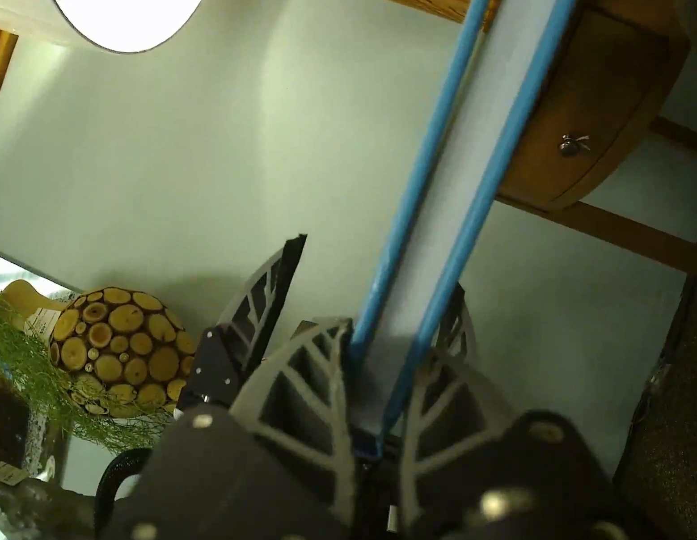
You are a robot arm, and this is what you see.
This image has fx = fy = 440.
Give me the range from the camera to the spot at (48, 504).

Its depth is about 0.607m.

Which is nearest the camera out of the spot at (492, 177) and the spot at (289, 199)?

It looks like the spot at (492, 177) is nearer.

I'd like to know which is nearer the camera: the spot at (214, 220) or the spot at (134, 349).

The closer one is the spot at (134, 349).

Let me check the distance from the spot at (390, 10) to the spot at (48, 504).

The distance is about 1.058m.

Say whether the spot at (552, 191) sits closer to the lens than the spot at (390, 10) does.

yes

